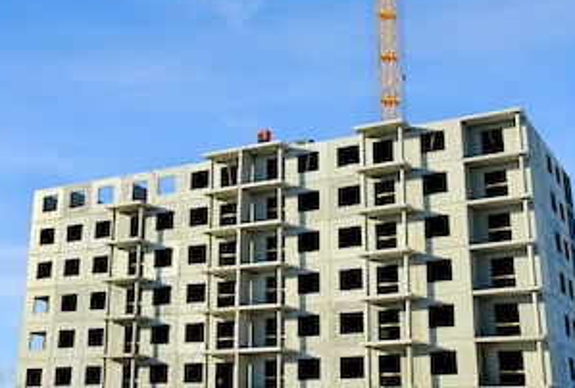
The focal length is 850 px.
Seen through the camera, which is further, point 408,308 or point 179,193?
point 179,193

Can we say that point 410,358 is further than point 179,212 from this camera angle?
No

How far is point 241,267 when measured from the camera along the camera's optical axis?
6530 cm

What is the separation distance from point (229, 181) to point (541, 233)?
2557 centimetres

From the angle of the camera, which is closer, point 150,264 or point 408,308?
point 408,308

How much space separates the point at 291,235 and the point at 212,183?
8.90 metres

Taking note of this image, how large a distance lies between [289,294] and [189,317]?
926 cm

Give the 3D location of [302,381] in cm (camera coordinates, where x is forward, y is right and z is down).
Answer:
(6267, 113, 1345)

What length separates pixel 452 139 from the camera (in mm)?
61027

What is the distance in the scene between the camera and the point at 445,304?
58.6 metres

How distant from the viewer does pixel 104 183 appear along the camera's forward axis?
7685cm

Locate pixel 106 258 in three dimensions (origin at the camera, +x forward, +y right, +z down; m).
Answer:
(75.04, -15.69, 5.57)

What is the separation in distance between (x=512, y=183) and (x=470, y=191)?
3051 mm

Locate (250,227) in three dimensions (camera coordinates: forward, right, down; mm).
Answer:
(66770, -2832, 2612)

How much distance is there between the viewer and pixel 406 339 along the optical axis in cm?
5811

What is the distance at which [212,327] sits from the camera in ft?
221

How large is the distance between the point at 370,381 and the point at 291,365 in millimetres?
6804

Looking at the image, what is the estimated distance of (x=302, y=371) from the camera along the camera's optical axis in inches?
2478

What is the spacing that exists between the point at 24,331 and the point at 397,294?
36.8m

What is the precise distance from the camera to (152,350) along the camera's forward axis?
6991cm

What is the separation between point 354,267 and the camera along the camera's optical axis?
62584 millimetres
